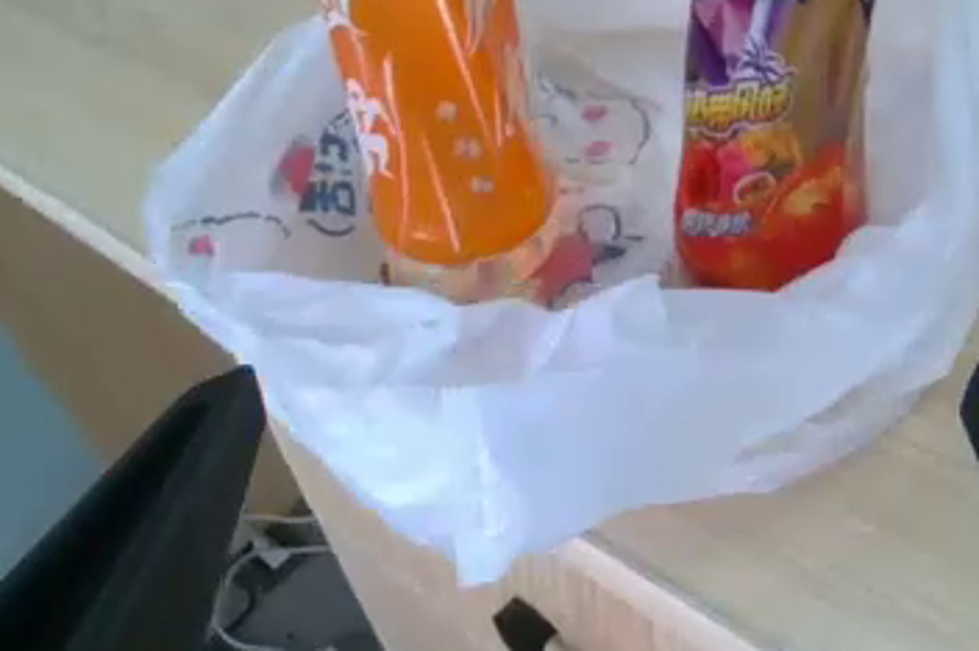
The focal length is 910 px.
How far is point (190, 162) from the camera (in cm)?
31.0
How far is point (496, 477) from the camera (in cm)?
19.6
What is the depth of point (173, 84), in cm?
48.7
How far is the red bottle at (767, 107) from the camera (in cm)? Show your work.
True span: about 4.9 cm
Edges: (685, 103), (857, 112)
Apparent span = sqrt((857 - 685)^2 + (112 - 103)^2) = 172 px
Distance = focal length * true span / apparent span = 910 * 4.9 / 172 = 25.9 cm
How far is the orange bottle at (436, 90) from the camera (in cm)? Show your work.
True span: about 5.5 cm
Edges: (353, 105), (526, 75)
Apparent span = sqrt((526 - 353)^2 + (105 - 75)^2) = 176 px
Distance = focal length * true span / apparent span = 910 * 5.5 / 176 = 28.4 cm
